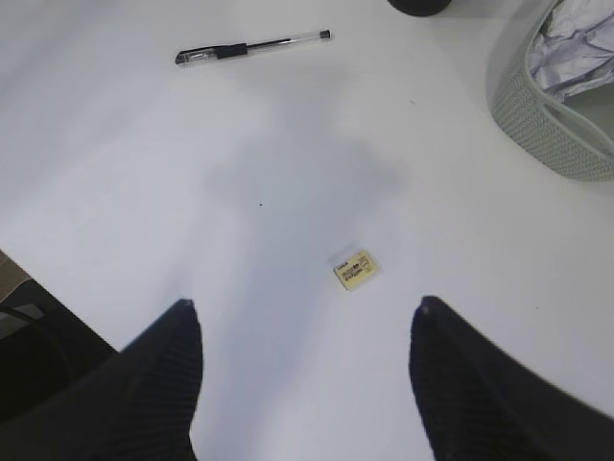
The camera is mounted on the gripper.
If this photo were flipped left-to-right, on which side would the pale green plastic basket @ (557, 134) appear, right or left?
Left
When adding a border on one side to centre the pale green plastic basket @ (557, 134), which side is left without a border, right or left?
Left
